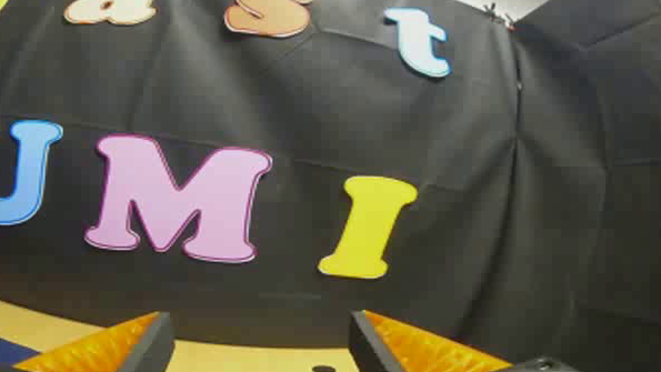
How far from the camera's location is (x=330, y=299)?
32.03 inches

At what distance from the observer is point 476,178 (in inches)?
34.59

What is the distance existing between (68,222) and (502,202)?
3.628ft

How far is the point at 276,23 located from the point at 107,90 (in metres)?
0.456

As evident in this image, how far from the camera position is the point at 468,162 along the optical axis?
878mm

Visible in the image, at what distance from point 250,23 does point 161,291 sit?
0.766m

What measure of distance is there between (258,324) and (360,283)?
0.270m

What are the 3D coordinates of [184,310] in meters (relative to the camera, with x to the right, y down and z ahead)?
(-0.333, 0.340, 0.744)

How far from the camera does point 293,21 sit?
78.4cm

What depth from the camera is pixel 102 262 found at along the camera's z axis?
27.28 inches

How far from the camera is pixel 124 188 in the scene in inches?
27.26

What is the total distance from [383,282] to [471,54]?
748 mm

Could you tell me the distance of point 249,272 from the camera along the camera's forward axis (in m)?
0.776

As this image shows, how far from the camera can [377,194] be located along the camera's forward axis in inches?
31.94

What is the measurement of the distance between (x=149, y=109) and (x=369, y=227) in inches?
23.40

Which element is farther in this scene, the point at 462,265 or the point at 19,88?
the point at 462,265

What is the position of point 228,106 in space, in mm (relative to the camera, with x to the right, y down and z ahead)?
(-222, -203, 747)

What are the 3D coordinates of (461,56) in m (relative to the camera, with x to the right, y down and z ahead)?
(0.390, -0.409, 0.906)

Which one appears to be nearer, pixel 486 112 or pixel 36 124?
pixel 36 124

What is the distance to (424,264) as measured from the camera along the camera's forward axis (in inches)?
33.61
